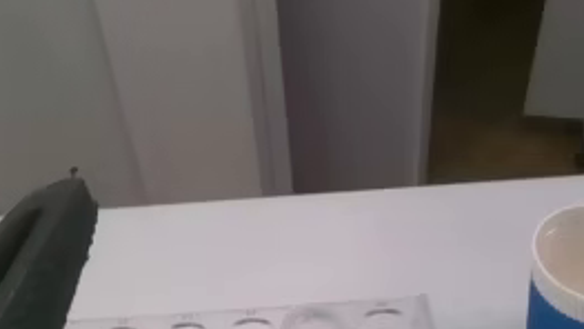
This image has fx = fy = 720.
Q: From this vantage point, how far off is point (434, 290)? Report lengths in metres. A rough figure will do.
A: 0.49 metres
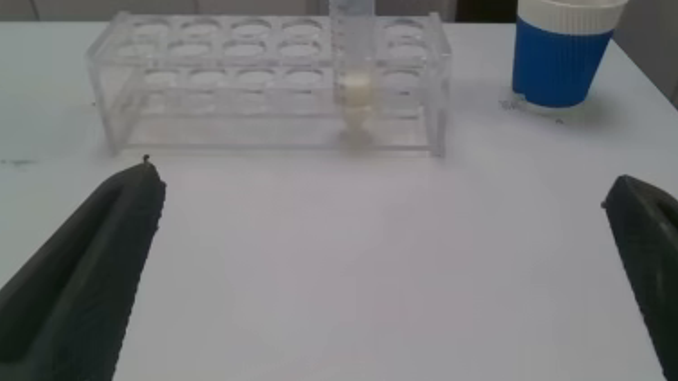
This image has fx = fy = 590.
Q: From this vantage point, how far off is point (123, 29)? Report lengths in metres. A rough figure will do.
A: 0.42 metres
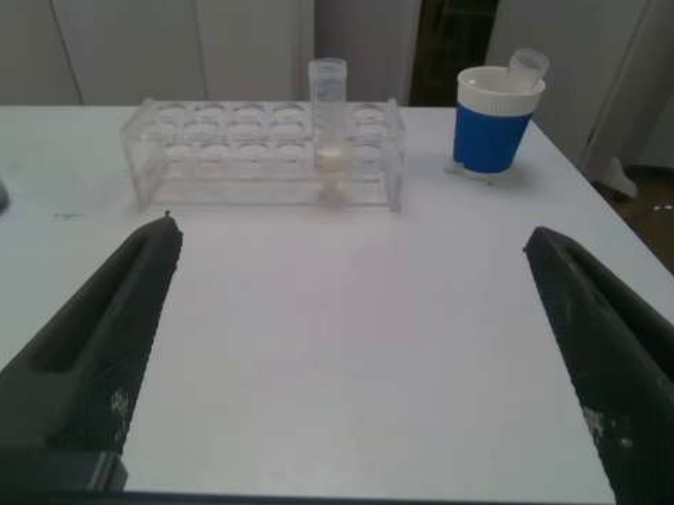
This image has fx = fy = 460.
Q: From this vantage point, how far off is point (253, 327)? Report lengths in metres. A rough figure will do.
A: 0.30 metres
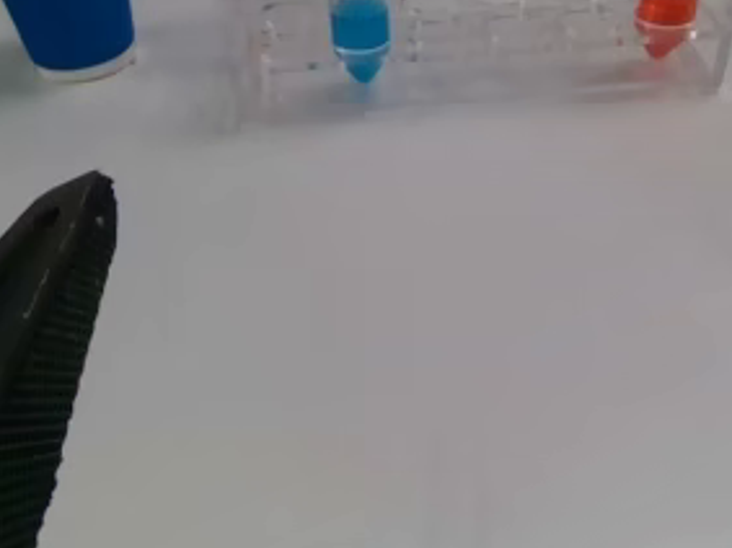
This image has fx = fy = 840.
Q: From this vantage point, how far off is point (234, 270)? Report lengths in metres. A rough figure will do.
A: 0.34 metres
